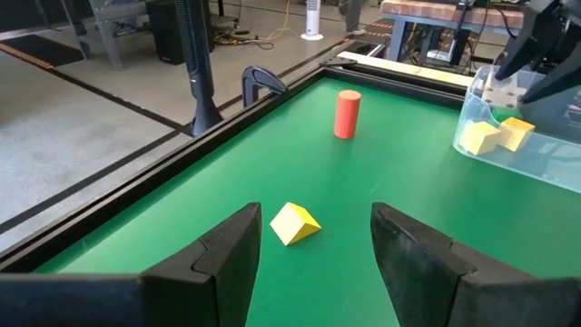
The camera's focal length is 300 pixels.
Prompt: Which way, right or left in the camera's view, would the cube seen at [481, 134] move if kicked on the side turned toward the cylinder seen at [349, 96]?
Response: Right

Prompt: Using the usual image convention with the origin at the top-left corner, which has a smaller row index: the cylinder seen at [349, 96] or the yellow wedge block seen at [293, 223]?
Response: The cylinder

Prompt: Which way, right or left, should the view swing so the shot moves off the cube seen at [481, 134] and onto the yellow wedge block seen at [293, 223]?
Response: Left

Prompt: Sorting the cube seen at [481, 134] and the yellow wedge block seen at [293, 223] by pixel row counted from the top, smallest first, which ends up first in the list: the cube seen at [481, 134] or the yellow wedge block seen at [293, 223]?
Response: The cube

